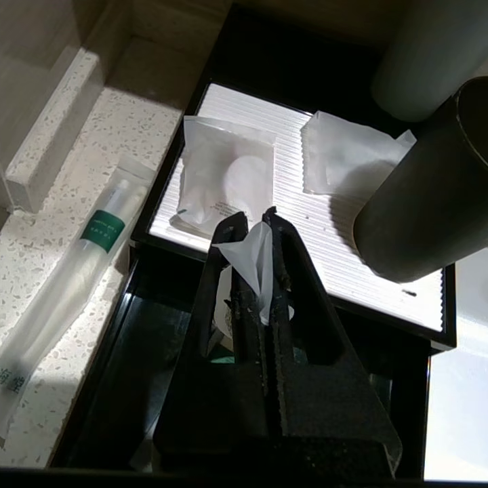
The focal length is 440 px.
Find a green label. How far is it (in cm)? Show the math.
Location: (104, 228)
Edges: (88, 221), (117, 237)
Span in the image = √((117 − 88)² + (237 − 221)²) = 33 px
True span ≈ 2.5 cm
Depth = focal length × true span / span in the image = 440 × 2.5 / 33 = 33.3 cm
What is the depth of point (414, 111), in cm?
36.0
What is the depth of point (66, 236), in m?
0.332
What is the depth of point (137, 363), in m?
0.287
